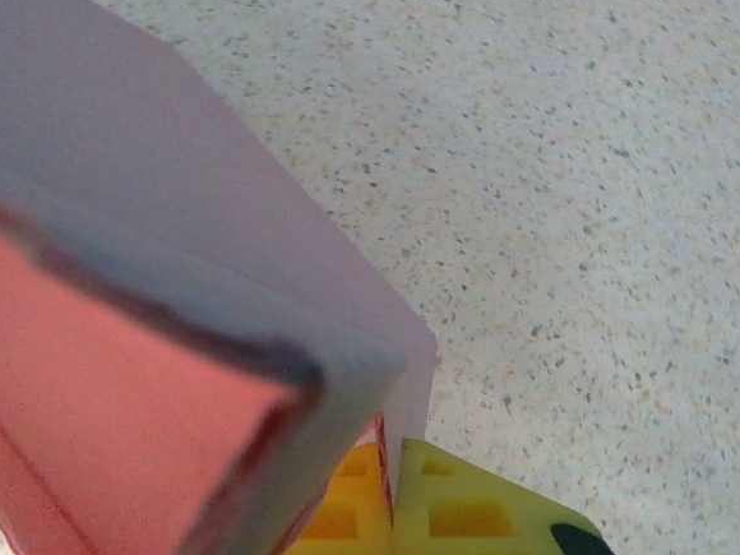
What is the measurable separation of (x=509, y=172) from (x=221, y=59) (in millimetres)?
135

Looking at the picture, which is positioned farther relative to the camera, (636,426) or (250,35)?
(250,35)

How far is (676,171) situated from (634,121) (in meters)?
0.031

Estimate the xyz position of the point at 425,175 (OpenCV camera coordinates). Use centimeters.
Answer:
(2.4, -4.4, 21.6)

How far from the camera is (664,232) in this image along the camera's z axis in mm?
222

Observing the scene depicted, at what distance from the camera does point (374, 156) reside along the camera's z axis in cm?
21.6

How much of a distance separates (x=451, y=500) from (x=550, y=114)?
0.207 meters

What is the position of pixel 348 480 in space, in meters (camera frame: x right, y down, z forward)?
(-0.003, 0.031, 0.076)

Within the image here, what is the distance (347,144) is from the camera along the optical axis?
8.49 inches

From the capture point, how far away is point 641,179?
8.95 inches

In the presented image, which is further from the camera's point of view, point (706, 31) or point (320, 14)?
point (706, 31)

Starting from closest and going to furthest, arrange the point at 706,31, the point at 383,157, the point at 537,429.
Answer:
the point at 537,429 → the point at 383,157 → the point at 706,31

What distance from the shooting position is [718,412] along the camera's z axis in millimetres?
205

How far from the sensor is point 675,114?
238 millimetres

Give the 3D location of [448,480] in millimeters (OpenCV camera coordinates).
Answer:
(12, 31, 75)

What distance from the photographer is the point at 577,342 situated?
206 mm

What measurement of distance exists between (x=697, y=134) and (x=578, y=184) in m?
0.072

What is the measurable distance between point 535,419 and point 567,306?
0.161 feet

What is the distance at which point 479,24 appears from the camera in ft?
0.779

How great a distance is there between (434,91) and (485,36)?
0.041 meters

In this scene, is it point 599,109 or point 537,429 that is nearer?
point 537,429

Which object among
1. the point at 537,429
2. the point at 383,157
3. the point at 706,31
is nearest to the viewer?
the point at 537,429

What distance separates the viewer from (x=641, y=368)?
20.6cm
